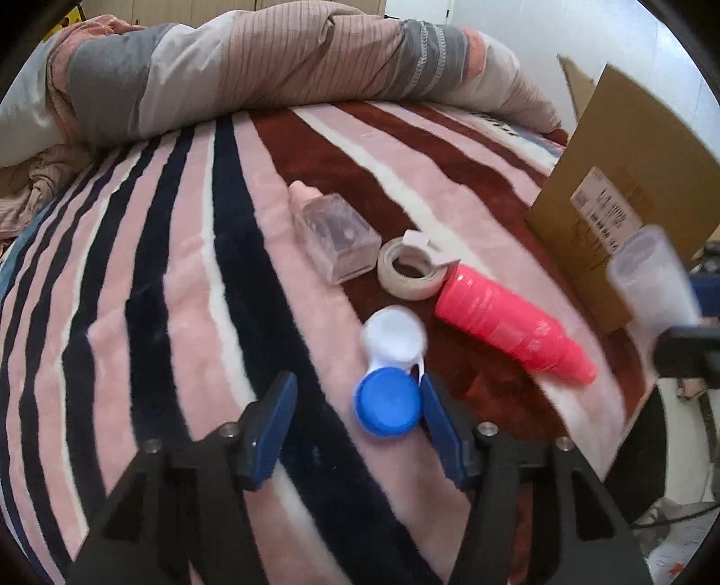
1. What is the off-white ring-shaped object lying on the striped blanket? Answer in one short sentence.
It is a roll of tape.
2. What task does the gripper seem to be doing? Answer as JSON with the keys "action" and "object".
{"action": "pick up", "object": "small case with one blue lid and one white lid"}
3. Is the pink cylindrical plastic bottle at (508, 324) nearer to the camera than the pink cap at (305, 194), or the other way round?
the pink cylindrical plastic bottle
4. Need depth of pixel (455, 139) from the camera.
about 13 inches
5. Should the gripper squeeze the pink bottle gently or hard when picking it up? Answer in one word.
Gently
